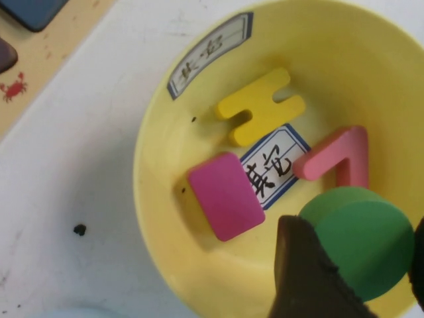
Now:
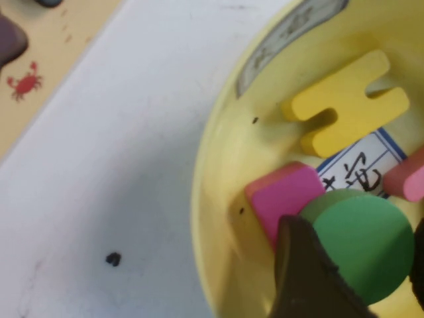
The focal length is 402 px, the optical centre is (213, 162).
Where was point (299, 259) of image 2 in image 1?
on the gripper
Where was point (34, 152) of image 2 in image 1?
[23, 147]
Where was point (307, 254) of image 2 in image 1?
on the gripper
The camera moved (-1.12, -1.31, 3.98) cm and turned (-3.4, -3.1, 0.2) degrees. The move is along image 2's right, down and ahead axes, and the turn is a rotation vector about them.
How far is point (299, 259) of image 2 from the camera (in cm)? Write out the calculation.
In image 1: it moves with the camera, so can't triangulate
Estimated depth ≈ 8.7 cm
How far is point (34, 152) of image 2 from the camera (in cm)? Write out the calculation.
In image 1: (23, 147)
Lens distortion: small
Corrected for the turn = (23, 147) rotated by (3.4, 3.1, -0.2) degrees = (48, 124)
Shift in y = 124 - 152 = -28 px
Pixels from centre = 124 - 162 = -38 px
Depth = (focal length * move down - pixels from centre * move ahead) / shift = (402 * (-1.31) - (-38) * 3.98) / (-28) = (-526.62 - (-151.24)) / (-28) = -375.38 / (-28) = 13.4 cm
